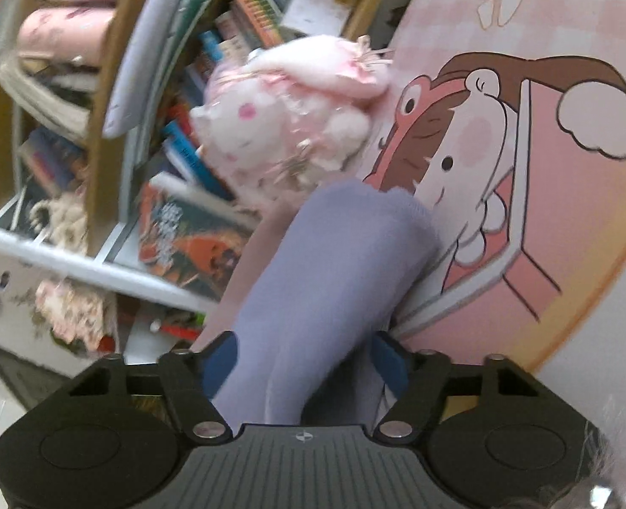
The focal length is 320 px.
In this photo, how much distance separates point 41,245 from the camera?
1.380 feet

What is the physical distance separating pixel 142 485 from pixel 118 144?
0.53 meters

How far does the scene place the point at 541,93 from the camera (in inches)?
4.13

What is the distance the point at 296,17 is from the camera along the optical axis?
1.051 ft

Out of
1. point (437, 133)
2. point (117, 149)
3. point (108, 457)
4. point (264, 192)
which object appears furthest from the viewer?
point (117, 149)

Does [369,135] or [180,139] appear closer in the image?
[369,135]

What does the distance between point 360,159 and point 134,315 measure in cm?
83.8

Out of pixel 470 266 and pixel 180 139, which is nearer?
pixel 470 266

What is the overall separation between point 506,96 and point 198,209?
36.6cm

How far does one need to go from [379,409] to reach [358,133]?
235mm

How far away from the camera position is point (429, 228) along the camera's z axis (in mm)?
154

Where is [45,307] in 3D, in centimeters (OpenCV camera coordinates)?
(-56.9, 11.0, 49.2)

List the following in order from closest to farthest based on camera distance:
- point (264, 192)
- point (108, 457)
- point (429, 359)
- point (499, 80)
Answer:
point (108, 457), point (429, 359), point (499, 80), point (264, 192)

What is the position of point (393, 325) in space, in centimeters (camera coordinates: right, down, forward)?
(4.8, 4.1, 18.1)

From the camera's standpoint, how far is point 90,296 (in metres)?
0.51

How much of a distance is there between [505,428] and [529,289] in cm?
7.1

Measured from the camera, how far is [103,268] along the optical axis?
46.0 cm

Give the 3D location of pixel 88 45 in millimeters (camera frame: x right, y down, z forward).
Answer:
(-272, -260, 253)

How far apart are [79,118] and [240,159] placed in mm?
230

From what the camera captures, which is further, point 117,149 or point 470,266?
point 117,149

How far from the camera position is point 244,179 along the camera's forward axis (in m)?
0.36

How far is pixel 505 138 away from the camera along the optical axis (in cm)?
12.7

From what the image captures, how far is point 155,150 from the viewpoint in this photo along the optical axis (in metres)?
0.44
